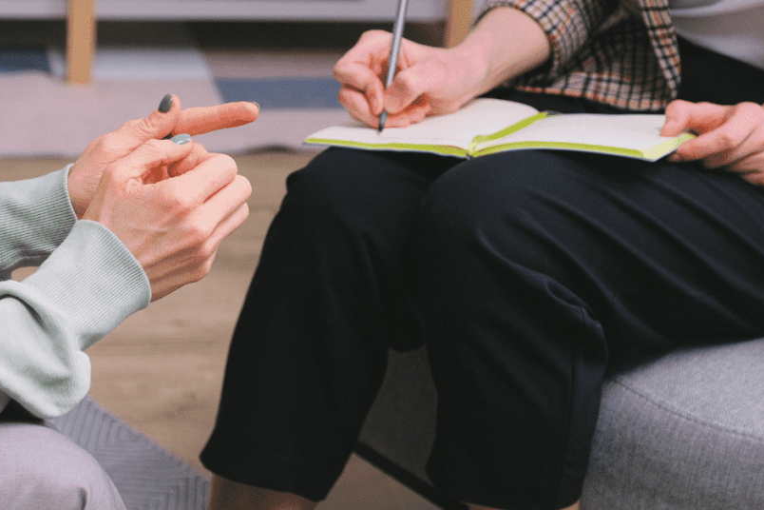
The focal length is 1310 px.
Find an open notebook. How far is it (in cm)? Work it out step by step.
Location: (512, 133)
Endpoints: (308, 136), (690, 133)
Size in pixels = sqrt((690 - 308)**2 + (136 - 133)**2) = 382 px
Actual size ~ 28.0 cm
Depth = focal length * actual size / size in pixels = 1310 * 28.0 / 382 = 96.0 cm
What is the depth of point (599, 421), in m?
0.886
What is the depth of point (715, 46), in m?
1.050
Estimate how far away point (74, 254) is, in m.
0.717
